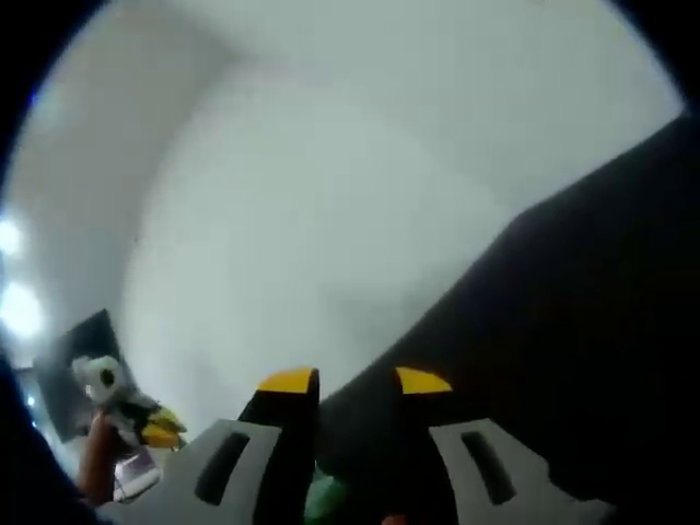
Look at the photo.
ok so the surface at (394, 246) and the surface at (189, 115), which one is further away from the camera in this shot
Answer in a sentence.

Comparing how far the surface at (394, 246) and the surface at (189, 115) are from the camera, the farther is the surface at (189, 115).

Is the surface at (404, 81) in excess of 30 centimeters from the lens?

Yes.

Please report the distance between the lens and the surface at (229, 125). Give it in cm. Answer in a sentence.

The distance from the camera to the surface at (229, 125) is 81 centimeters.

Estimate the camera's range to the surface at (496, 229). Give it in cm. Answer in a sentence.

The distance from the camera to the surface at (496, 229) is 53 centimeters.

Estimate the true distance between the surface at (189, 115) and the surface at (229, 125). Give it in cm. Answer in a sentence.

The estimated distance from the surface at (229, 125) to the surface at (189, 115) is 54 centimeters.

Need depth of the surface at (321, 123) from the camera. Give it in cm. Answer in a sentence.

The range from the camera to the surface at (321, 123) is 68 centimeters.

